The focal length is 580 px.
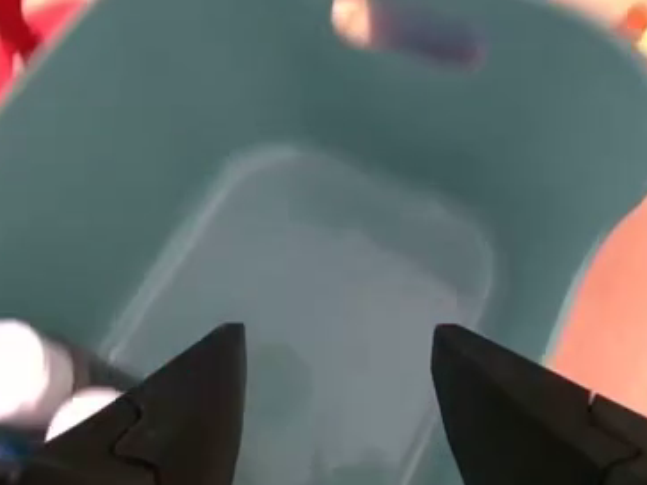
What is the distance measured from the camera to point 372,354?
25.4 cm

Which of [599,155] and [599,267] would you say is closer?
[599,155]

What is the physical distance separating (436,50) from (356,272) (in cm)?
10.2

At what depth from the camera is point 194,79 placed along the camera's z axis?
24.2cm

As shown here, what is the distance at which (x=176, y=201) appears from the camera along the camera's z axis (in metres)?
0.270

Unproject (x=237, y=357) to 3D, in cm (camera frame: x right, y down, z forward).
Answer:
(-1.5, 1.9, 9.6)

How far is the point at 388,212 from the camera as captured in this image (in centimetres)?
28.1

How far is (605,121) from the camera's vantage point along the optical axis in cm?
18.6

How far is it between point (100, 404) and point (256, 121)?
16.8cm

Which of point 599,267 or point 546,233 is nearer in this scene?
point 546,233

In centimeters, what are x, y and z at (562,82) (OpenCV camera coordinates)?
(7.8, -5.2, 19.3)

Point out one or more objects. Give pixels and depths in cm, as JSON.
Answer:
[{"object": "teal bin", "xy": [571, 89], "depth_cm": 19.2}]

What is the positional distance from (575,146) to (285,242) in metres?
0.133

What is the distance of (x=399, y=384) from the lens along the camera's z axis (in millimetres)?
248

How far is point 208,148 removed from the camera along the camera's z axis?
27.4 centimetres

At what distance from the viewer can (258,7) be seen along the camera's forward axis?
22.8cm

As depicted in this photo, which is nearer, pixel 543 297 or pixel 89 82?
pixel 89 82

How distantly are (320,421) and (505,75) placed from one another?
154mm
